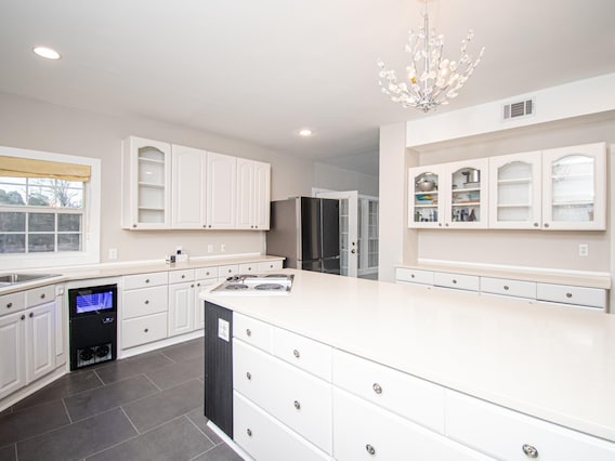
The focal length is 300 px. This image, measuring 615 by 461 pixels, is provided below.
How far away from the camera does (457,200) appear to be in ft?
10.9

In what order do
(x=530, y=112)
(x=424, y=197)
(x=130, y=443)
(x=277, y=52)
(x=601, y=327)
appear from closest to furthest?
(x=601, y=327), (x=130, y=443), (x=277, y=52), (x=530, y=112), (x=424, y=197)

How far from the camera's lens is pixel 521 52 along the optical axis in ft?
6.90

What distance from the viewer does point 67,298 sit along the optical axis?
279 cm

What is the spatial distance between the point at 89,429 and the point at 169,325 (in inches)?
54.3

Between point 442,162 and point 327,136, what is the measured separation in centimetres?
157

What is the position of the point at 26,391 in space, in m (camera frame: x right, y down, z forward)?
(-2.18, 1.25, 2.43)

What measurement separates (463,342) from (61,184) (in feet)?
12.9

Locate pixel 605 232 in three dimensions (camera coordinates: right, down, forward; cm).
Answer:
(276, 1, 264)

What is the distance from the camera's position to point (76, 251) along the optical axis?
3301mm

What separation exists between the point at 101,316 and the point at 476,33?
3883mm

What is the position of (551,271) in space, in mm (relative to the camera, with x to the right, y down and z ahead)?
(2475, 410, 2915)

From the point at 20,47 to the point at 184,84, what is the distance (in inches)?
42.2

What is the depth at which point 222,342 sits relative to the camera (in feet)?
6.08

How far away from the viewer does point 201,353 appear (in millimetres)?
3213

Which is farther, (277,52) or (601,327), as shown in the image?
(277,52)

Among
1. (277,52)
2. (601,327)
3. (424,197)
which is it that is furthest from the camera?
(424,197)

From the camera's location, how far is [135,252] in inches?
143

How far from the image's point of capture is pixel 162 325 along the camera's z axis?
332cm

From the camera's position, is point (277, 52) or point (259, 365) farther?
point (277, 52)

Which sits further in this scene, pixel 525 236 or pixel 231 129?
pixel 231 129

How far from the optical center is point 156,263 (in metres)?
3.77

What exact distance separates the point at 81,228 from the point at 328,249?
3125 millimetres
